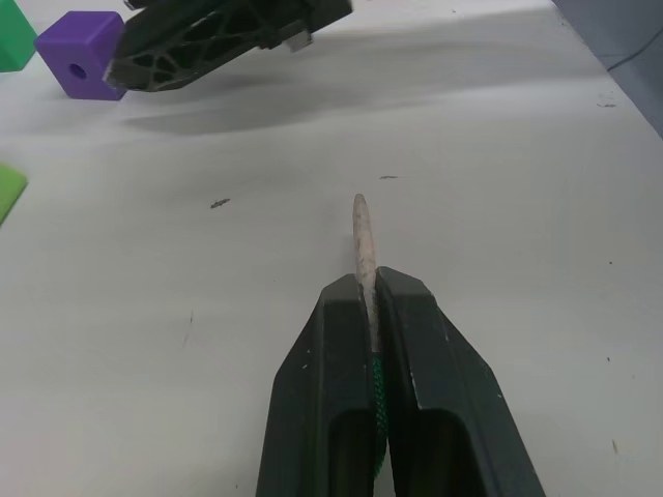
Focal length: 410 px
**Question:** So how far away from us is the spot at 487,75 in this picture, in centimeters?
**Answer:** Around 18.6 cm.

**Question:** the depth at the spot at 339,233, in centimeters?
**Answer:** Depth: 13.5 cm.

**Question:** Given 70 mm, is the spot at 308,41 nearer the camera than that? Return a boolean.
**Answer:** false

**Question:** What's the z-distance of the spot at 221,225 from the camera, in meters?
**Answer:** Looks like 0.144 m.

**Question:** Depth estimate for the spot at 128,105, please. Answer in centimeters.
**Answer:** Depth: 19.6 cm.

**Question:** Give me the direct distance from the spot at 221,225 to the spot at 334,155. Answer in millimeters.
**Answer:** It's about 51 mm.

